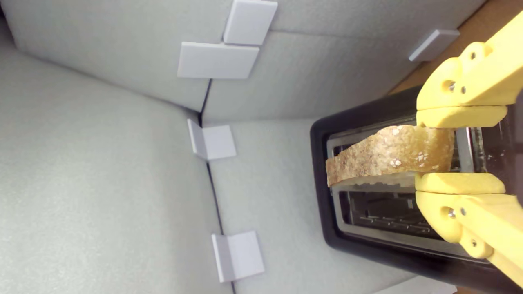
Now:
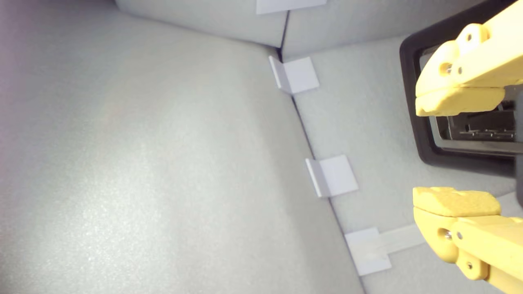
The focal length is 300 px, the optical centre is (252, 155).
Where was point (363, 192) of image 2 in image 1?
[269, 272]
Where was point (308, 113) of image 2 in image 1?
[222, 182]
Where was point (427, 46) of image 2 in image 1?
[334, 131]
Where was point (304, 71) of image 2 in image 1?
[223, 139]
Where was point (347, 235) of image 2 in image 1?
out of view
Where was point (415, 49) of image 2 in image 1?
[323, 132]
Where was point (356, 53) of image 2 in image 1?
[273, 130]
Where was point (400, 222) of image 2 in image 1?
out of view
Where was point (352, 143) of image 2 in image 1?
[263, 217]
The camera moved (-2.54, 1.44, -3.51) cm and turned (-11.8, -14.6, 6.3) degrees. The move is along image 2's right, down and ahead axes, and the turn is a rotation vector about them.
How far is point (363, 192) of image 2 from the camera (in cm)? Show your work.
In image 1: (269, 272)
Lens distortion: small
With the camera's turn undone = (269, 272) rotated by (11.8, 14.6, -6.3) degrees = (355, 202)
Disparity in y = 202 − 192 = 10 px
Pixels from centre = 202 − 155 = 47 px
Depth = (focal length × move down − pixels from centre × move ahead) / disparity = (300 × 1.44 − 47 × (-3.51)) / 10 = (432 − (-164.97)) / 10 = 596.97 / 10 = 59.7 cm
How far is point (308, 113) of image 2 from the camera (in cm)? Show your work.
In image 1: (222, 182)
Lens distortion: small
With the camera's turn undone = (222, 182) rotated by (11.8, 14.6, -6.3) degrees = (299, 119)
Disparity in x = 299 − 308 = -9 px, too small to triangulate
Estimated depth ≈ 65.7 cm
